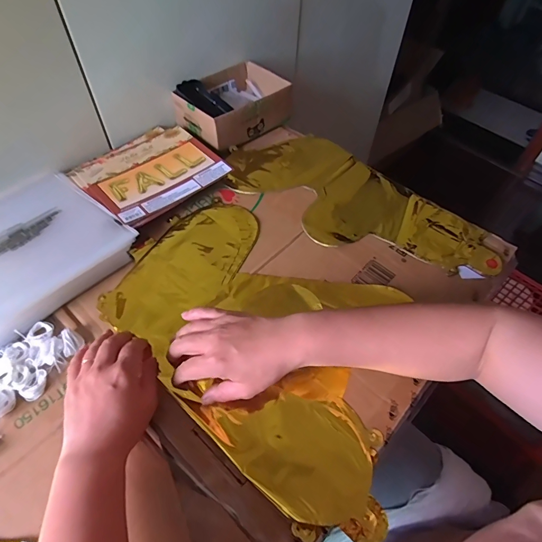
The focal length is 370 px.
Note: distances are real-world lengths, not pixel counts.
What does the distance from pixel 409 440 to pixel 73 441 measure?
417mm

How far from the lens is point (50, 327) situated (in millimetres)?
443

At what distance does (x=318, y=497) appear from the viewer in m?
0.346

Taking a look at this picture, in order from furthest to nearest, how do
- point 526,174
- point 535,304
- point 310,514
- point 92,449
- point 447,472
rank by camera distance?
point 526,174
point 535,304
point 447,472
point 310,514
point 92,449

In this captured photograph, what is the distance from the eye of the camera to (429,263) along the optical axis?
532mm

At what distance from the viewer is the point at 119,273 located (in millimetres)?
495

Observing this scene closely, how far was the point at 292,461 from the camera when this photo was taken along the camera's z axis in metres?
0.364

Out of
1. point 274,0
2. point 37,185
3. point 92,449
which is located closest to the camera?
point 92,449

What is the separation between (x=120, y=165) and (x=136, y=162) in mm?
26

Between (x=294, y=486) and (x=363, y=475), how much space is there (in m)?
0.070

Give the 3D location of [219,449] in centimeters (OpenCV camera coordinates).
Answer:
(-5.2, 18.0, 37.2)

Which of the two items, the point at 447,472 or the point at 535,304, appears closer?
the point at 447,472

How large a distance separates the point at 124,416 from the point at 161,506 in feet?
0.303

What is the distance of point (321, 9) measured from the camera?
1.080 m

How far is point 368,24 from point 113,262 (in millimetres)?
1131

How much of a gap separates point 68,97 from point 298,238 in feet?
1.425

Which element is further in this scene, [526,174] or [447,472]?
[526,174]

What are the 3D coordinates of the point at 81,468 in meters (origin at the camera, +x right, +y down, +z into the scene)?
(-0.152, 0.158, 0.294)

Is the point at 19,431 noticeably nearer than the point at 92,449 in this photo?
No

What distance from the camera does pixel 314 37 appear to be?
3.755ft

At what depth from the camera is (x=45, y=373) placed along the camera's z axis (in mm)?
405

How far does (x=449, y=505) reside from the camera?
434 mm

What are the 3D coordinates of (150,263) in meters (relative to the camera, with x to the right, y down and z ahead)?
(-0.164, -0.010, 0.501)
